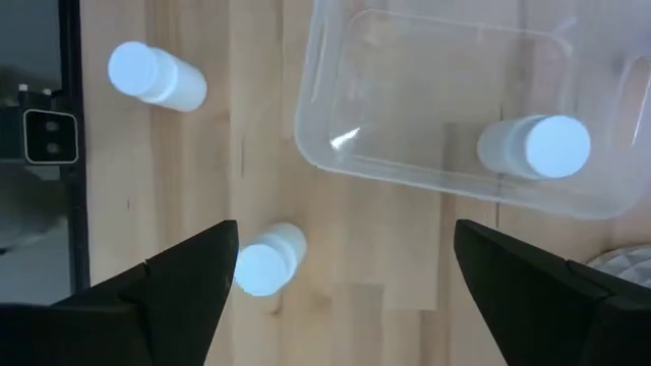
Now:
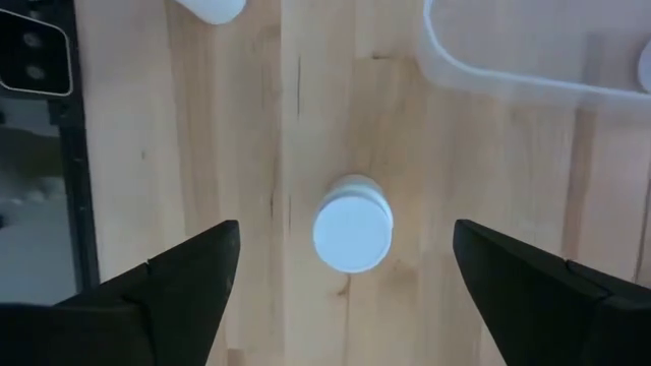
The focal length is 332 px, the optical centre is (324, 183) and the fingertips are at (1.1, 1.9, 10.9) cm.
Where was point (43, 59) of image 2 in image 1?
[58, 138]
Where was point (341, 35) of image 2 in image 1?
[272, 122]
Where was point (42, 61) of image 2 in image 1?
[57, 139]
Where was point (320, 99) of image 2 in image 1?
[258, 166]
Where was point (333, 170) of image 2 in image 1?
[267, 218]
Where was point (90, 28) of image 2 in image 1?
[93, 113]
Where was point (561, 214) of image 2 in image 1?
[435, 261]
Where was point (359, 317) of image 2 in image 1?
[289, 333]
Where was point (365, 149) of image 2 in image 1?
[291, 204]
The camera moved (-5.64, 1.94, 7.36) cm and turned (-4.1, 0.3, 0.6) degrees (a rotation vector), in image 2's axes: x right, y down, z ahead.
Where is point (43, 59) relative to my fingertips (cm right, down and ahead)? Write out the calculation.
In image 1: (58, 138)
Lens distortion: small
Corrected for the turn = (58, 138) rotated by (4.1, -0.3, -0.6) degrees = (51, 116)
Parallax in y = 116 − 59 = 57 px
Pixels from centre = 116 − 183 = -67 px
Depth = (focal length × move down − pixels from centre × move ahead) ÷ parallax = (332 × 1.94 − (-67) × 7.36) ÷ 57 = (644.08 − (-493.12)) ÷ 57 = 1137.2 ÷ 57 = 20.0 cm
Right of the camera ≈ -17.2 cm
Down from the camera ≈ -7.6 cm
From the fingertips = (right, down, depth) − fingertips = (-17.2, -7.6, 20.0) − (1.1, 1.9, 10.9) = (-18.3, -9.5, 9.1) cm
Between the fingers? no
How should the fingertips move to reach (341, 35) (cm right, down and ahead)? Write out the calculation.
In image 1: (272, 122)
Lens distortion: small
Corrected for the turn = (272, 122) rotated by (4.1, -0.3, -0.6) degrees = (269, 98)
Parallax in x = 269 − 341 = -72 px
Pixels from centre = 269 − 324 = -55 px
Depth = (focal length × move right − pixels from centre × move ahead) ÷ parallax = (332 × (-5.64) − (-55) × 7.36) ÷ (-72) = (-1872.48 − (-404.8)) ÷ (-72) = -1467.68 ÷ (-72) = 20.4 cm
Right of the camera = (x − centre x) × depth ÷ focal length = (341 − 324) × 20.4 ÷ 332 = 1.0 cm
Down from the camera = (y − centre y) × depth ÷ focal length = (35 − 183) × 20.4 ÷ 332 = -9.1 cm
From the fingertips = (right, down, depth) − fingertips = (1.0, -9.1, 20.4) − (1.1, 1.9, 10.9) = (-0.1, -11.0, 9.5) cm
Between the fingers? no
